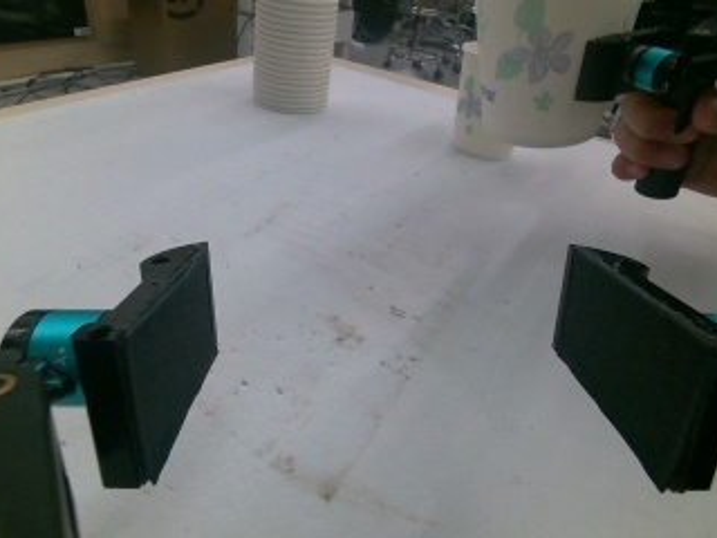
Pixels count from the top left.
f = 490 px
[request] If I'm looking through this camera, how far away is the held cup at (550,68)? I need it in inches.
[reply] That's 7.7 inches.
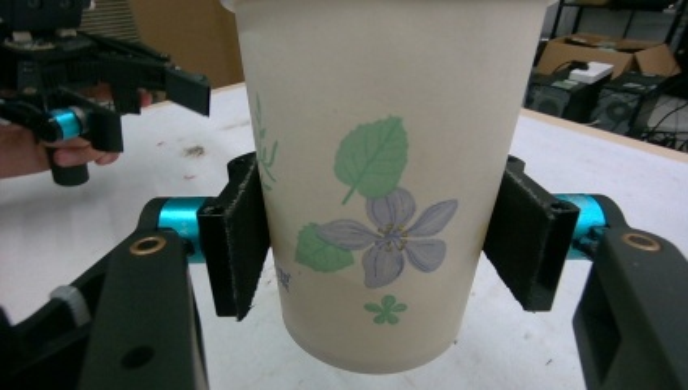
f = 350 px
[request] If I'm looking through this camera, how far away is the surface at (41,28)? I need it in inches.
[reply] That's 9.0 inches.
